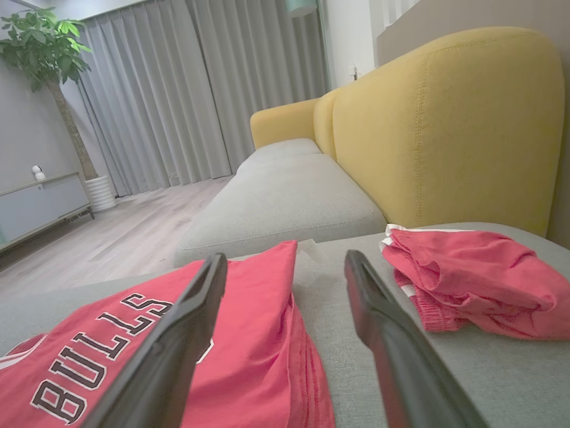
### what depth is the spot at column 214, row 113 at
3.73 m

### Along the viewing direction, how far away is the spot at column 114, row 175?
3.98 m

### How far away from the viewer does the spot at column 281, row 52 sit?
3.53 m

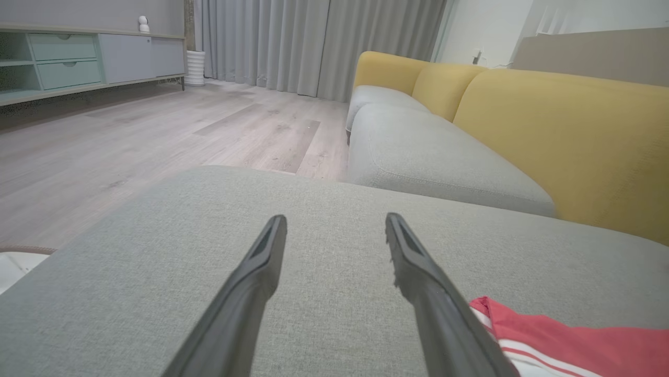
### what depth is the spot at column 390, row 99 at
1.82 m

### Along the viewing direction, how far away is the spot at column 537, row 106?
0.91 m

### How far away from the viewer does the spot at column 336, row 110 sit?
2.99 m

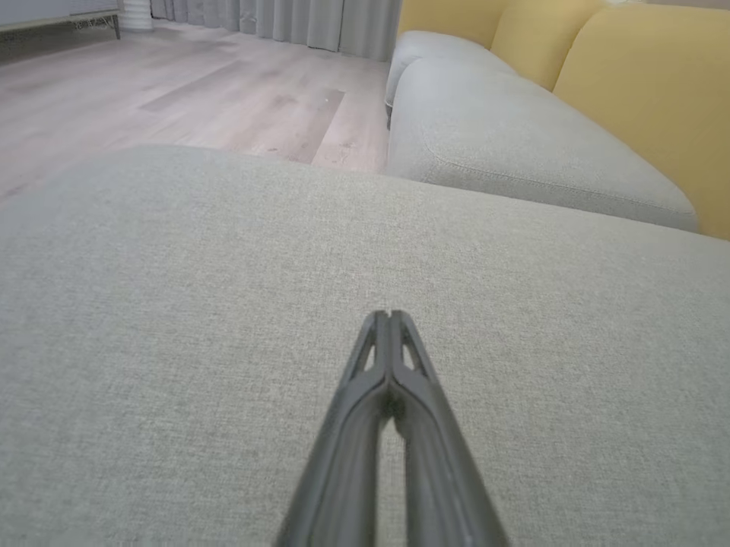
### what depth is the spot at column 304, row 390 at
0.19 m

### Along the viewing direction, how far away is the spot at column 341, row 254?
0.28 m

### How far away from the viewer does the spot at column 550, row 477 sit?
0.17 m

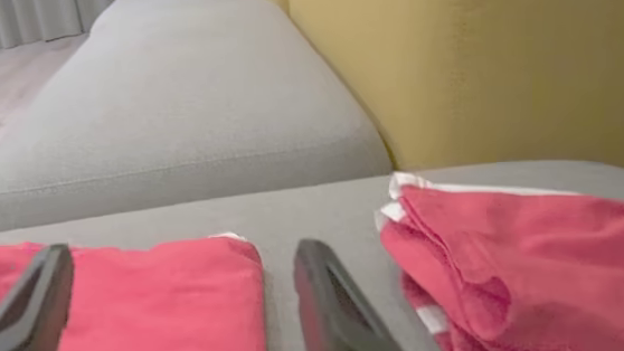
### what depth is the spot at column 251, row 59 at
0.94 m

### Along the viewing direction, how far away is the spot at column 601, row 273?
0.31 m

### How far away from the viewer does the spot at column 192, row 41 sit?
1.10 m

